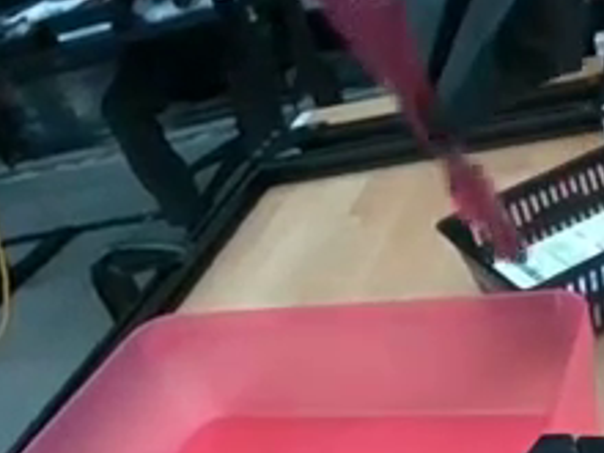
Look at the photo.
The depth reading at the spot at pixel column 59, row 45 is 85.9 in.
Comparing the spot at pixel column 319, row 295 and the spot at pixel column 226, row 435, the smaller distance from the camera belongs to the spot at pixel column 226, row 435.
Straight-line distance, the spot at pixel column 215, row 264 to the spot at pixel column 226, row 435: 9.0 in.
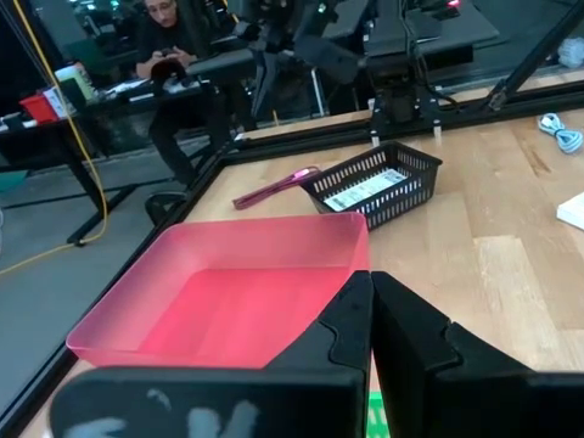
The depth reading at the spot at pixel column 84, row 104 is 86.1 in.
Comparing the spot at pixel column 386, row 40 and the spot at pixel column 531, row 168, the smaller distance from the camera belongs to the spot at pixel column 531, row 168.
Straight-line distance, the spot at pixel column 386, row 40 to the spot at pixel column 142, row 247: 19.2 in.
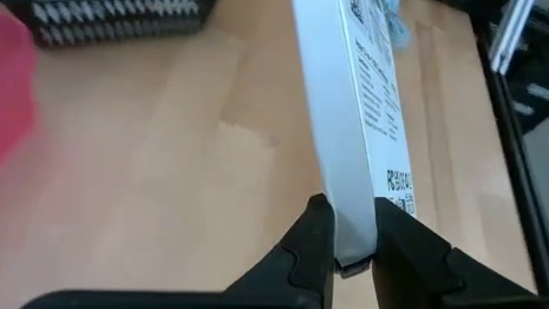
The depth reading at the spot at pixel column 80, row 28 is 11.0 in.
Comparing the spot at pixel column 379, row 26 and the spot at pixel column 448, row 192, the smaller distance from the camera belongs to the spot at pixel column 379, row 26.
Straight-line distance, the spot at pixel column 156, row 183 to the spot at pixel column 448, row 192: 9.5 in.
